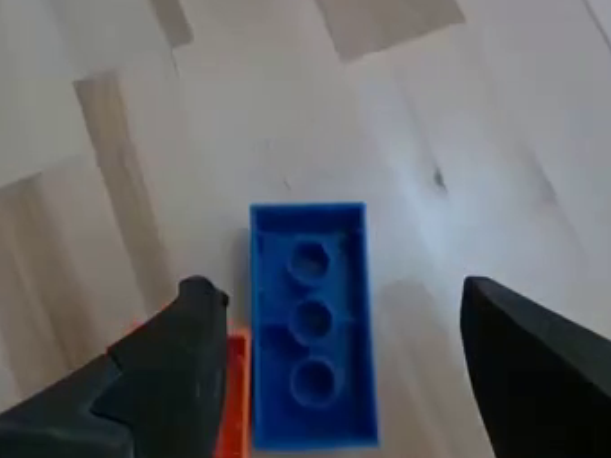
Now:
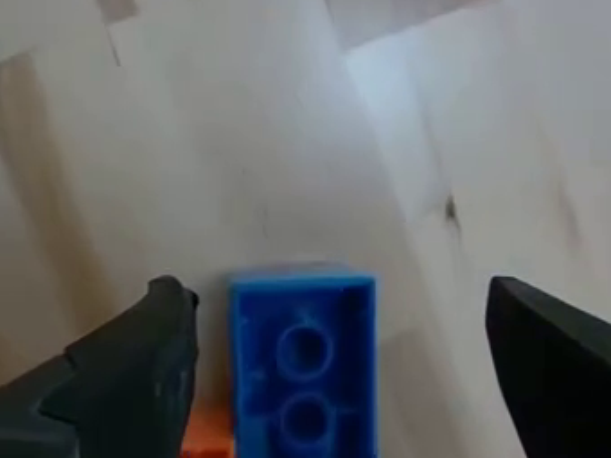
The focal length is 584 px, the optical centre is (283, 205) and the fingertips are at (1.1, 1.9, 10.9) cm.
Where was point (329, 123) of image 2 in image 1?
[334, 113]
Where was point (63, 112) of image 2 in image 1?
[136, 107]
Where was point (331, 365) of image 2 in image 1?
[333, 276]
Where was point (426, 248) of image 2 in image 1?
[419, 206]
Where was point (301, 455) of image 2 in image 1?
[308, 349]
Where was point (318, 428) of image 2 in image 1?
[324, 327]
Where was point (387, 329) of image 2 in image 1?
[387, 274]
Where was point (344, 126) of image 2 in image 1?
[346, 115]
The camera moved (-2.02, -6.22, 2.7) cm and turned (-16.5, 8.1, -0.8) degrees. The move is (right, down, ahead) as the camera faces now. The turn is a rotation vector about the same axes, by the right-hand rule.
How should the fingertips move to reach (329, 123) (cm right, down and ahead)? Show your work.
Same point in image 1: (334, 113)
Lens distortion: small
With the camera's turn undone = (334, 113) rotated by (16.5, -8.1, 0.8) degrees = (254, -72)
Shift in y = -72 - 123 = -195 px
Pixels from centre = -72 - 205 = -277 px
Depth = (focal length × move down - pixels from centre × move ahead) / shift = (584 × (-6.22) - (-277) × 2.7) / (-195) = (-3632.48 - (-747.9)) / (-195) = -2884.58 / (-195) = 14.8 cm
Right of the camera = (x - centre x) × depth / focal length = (329 - 283) × 14.8 / 584 = 1.2 cm
Down from the camera = (y - centre y) × depth / focal length = (123 - 205) × 14.8 / 584 = -2.1 cm
From the fingertips = (right, down, depth) - fingertips = (1.2, -2.1, 14.8) - (1.1, 1.9, 10.9) = (0.1, -4.0, 3.9) cm
Between the fingers? no
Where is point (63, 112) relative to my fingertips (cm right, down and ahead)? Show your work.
Same point in image 1: (136, 107)
Lens distortion: small
With the camera's turn undone = (136, 107) rotated by (16.5, -8.1, 0.8) degrees = (26, -94)
Shift in y = -94 - 112 = -206 px
Pixels from centre = -94 - 205 = -299 px
Depth = (focal length × move down - pixels from centre × move ahead) / shift = (584 × (-6.22) - (-299) × 2.7) / (-206) = (-3632.48 - (-807.3)) / (-206) = -2825.18 / (-206) = 13.7 cm
Right of the camera = (x - centre x) × depth / focal length = (63 - 283) × 13.7 / 584 = -5.2 cm
Down from the camera = (y - centre y) × depth / focal length = (112 - 205) × 13.7 / 584 = -2.2 cm
From the fingertips = (right, down, depth) - fingertips = (-5.2, -2.2, 13.7) - (1.1, 1.9, 10.9) = (-6.3, -4.1, 2.8) cm
Between the fingers? no
